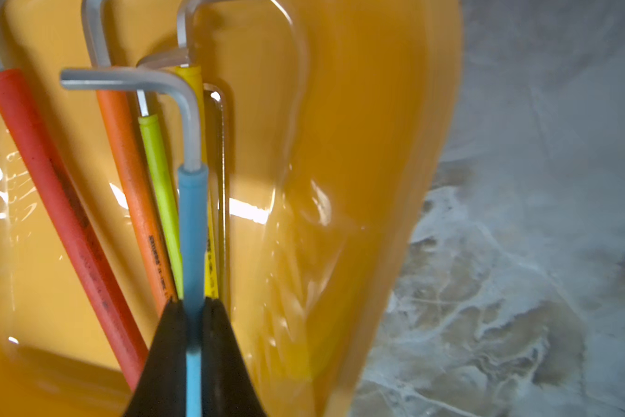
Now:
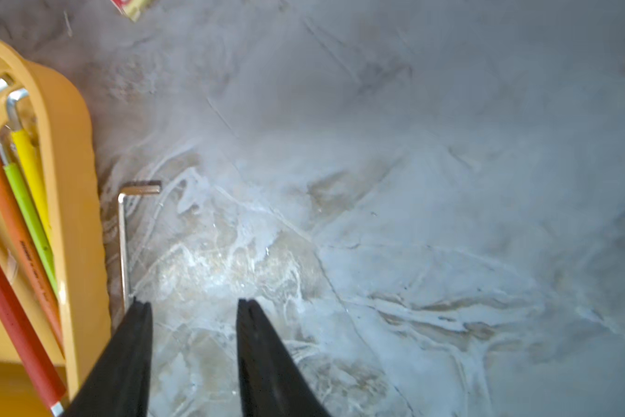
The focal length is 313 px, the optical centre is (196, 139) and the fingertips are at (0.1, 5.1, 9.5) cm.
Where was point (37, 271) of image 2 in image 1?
[165, 279]
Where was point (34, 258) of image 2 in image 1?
[163, 262]
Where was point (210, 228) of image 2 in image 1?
[440, 273]
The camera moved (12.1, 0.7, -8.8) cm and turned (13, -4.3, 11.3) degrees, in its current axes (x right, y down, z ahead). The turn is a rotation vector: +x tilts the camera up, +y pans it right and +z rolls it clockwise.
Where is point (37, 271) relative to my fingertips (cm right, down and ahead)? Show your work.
Same point in image 1: (165, 279)
Lens distortion: small
Corrected for the turn = (165, 279) rotated by (-13, 4.3, -11.3) degrees = (225, 377)
Shift in x = 225 − 37 = 188 px
Pixels from centre = 225 − 196 = 29 px
Depth = (focal length × move right − pixels from centre × move ahead) ÷ shift = (313 × 12.1 − 29 × (-8.8)) ÷ 188 = (3787.3 − (-255.2)) ÷ 188 = 4042.5 ÷ 188 = 21.5 cm
Right of the camera ≈ -11.0 cm
Down from the camera ≈ 8.5 cm
From the fingertips = (right, down, depth) − fingertips = (-11.0, 8.5, 21.5) − (0.1, 5.1, 9.5) = (-11.1, 3.4, 12.0) cm
Between the fingers? no
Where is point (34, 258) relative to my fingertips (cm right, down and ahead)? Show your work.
Same point in image 1: (163, 262)
Lens distortion: small
Corrected for the turn = (163, 262) rotated by (-13, 4.3, -11.3) degrees = (219, 355)
Shift in x = 219 − 34 = 185 px
Pixels from centre = 219 − 196 = 23 px
Depth = (focal length × move right − pixels from centre × move ahead) ÷ shift = (313 × 12.1 − 23 × (-8.8)) ÷ 185 = (3787.3 − (-202.4)) ÷ 185 = 3989.7 ÷ 185 = 21.6 cm
Right of the camera ≈ -11.2 cm
Down from the camera ≈ 7.7 cm
From the fingertips = (right, down, depth) − fingertips = (-11.2, 7.7, 21.6) − (0.1, 5.1, 9.5) = (-11.3, 2.6, 12.1) cm
Between the fingers? no
